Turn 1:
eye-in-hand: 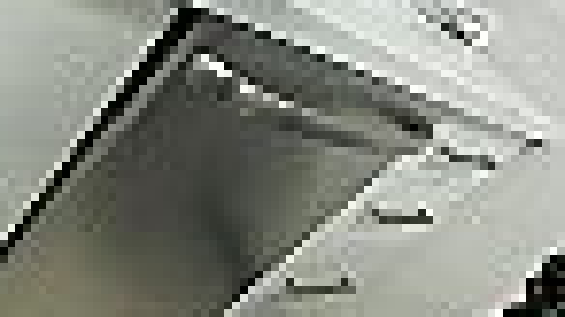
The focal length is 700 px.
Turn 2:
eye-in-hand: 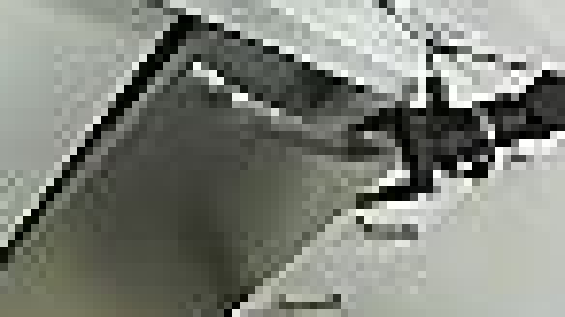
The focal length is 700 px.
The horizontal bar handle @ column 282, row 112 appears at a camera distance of 0.81 m.
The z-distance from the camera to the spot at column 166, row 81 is 0.65 m.
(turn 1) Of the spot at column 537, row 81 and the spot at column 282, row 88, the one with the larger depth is the spot at column 537, row 81.
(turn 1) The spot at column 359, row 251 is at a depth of 1.52 m.
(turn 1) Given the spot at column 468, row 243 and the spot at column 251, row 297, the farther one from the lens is the spot at column 468, row 243.
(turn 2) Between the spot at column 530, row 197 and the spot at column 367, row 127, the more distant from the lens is the spot at column 530, row 197.
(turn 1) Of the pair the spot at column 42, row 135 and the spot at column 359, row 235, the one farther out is the spot at column 359, row 235.
